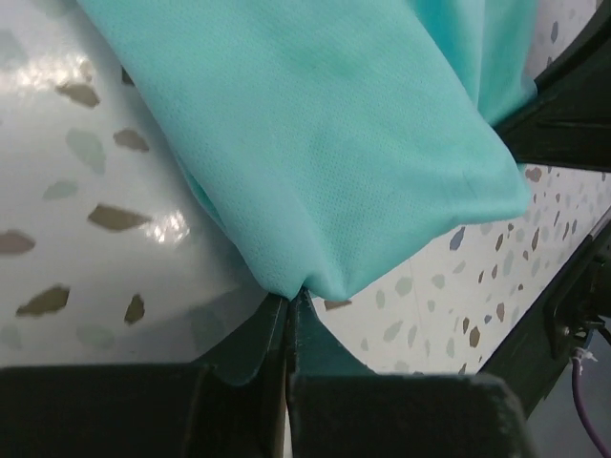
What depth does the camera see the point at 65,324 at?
The point at 65,324 lies at roughly 11.1 cm from the camera.

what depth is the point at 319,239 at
Looking through the camera, the point at 319,239 is about 14.2 cm away.

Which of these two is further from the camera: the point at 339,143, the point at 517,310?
Checking the point at 339,143 against the point at 517,310, the farther from the camera turns out to be the point at 517,310.

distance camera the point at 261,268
The range from the camera to the point at 261,268 is 12.7 cm.

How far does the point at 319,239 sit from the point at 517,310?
distance from the point at 517,310 to the point at 319,239 is roughly 26.1 cm

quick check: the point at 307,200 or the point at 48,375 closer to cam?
Comparing the point at 307,200 and the point at 48,375, the smaller distance from the camera belongs to the point at 48,375.

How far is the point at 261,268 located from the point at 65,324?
In the real scene, the point at 261,268 and the point at 65,324 are separated by 6.1 cm, point to point.

